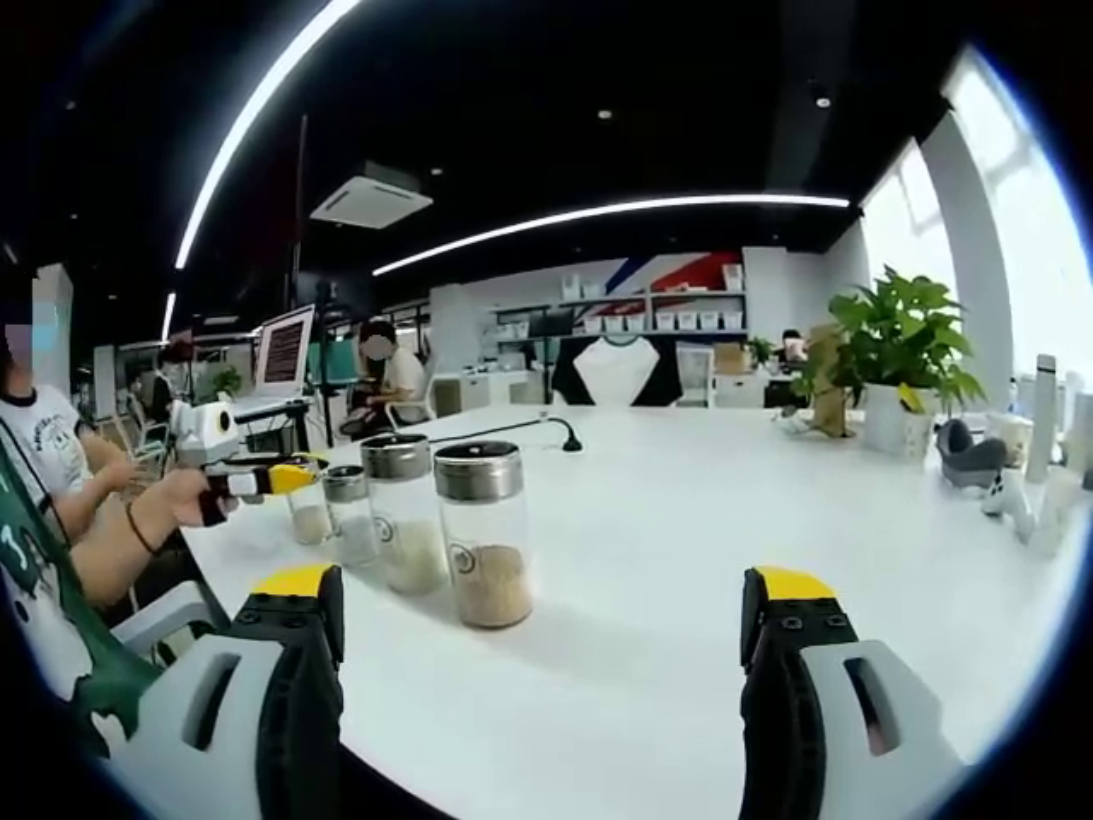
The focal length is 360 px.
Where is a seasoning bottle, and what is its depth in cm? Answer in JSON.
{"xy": [480, 474], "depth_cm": 19.1}
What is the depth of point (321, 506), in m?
0.315
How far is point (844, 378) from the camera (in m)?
0.562
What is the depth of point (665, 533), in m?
0.329
